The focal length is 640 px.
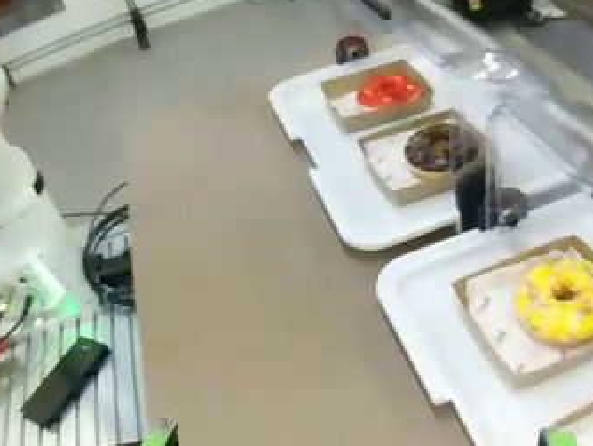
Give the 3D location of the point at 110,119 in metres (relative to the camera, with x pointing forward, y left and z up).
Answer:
(3.233, 0.964, 0.540)

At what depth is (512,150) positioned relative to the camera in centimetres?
55.0

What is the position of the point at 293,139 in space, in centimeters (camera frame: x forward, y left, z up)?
(89.3, 0.4, 11.6)

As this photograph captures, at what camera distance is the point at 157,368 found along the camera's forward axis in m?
0.652

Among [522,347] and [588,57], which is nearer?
[522,347]

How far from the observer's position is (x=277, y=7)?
12.956 ft

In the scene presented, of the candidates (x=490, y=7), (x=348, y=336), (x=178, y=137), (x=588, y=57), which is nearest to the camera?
(x=348, y=336)

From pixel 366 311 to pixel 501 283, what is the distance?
138mm

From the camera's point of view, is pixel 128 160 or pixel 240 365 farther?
pixel 128 160

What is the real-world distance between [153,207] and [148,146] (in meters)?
0.185

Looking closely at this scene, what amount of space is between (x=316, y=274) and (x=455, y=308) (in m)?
0.164

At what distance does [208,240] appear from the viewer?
0.799 meters

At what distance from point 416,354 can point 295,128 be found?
0.448 m

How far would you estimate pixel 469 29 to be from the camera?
69.8 cm

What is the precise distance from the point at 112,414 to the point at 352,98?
57.3cm

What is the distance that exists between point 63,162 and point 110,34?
161.3 cm

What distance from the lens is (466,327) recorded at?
0.583m

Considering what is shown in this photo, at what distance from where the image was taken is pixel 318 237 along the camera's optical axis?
0.749 meters

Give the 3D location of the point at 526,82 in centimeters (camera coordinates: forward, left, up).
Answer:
(57.1, -21.5, 13.4)

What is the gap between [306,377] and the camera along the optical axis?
1.950 feet

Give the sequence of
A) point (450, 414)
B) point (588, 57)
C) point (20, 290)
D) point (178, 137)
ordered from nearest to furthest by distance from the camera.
1. point (450, 414)
2. point (20, 290)
3. point (178, 137)
4. point (588, 57)

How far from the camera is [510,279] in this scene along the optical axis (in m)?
0.608

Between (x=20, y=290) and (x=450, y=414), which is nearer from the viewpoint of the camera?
(x=450, y=414)
